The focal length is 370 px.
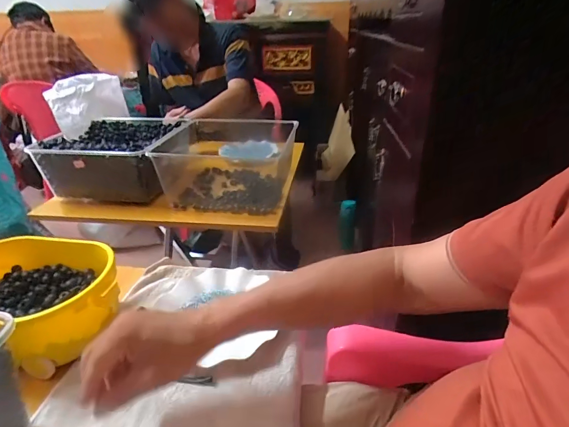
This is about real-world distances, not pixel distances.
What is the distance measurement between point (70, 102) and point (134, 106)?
1.151 feet

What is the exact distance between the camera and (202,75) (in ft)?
4.505

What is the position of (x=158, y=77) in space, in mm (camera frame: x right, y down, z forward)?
(-494, -530, 1433)

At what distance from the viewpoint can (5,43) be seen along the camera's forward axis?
1.760m

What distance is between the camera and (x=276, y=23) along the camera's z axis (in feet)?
5.498

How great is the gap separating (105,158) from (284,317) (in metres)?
0.570

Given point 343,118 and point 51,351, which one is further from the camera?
point 343,118

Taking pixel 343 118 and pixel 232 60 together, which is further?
pixel 343 118

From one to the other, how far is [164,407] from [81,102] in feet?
4.238

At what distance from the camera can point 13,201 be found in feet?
4.685

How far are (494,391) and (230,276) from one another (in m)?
0.414

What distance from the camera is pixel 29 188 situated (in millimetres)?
2166

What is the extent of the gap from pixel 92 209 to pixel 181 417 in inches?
23.69

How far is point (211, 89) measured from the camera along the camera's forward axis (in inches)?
56.42

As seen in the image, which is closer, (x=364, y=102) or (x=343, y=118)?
(x=364, y=102)

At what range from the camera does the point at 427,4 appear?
69.6cm

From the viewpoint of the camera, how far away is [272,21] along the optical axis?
168.8 cm

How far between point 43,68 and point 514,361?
2129 millimetres

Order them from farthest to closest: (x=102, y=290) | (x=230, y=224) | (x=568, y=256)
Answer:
(x=230, y=224) → (x=102, y=290) → (x=568, y=256)

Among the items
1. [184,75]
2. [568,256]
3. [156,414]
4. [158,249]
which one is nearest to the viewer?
[568,256]

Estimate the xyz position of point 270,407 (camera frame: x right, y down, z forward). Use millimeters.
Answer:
(-16, 220, 415)

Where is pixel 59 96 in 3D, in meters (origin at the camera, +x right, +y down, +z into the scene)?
(-0.825, -0.428, 1.342)

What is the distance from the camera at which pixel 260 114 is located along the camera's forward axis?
1693mm
